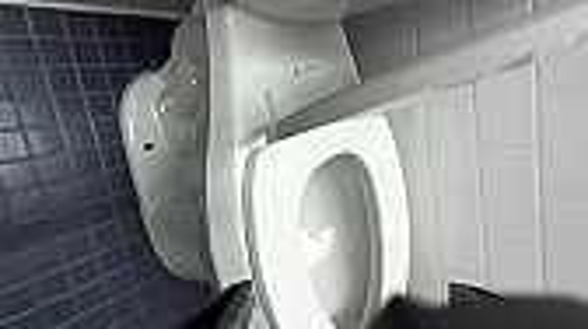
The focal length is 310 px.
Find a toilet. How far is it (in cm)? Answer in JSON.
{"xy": [274, 211], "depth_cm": 36.1}
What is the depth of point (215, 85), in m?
0.356
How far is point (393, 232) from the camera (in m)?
0.574
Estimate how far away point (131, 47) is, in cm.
69.0
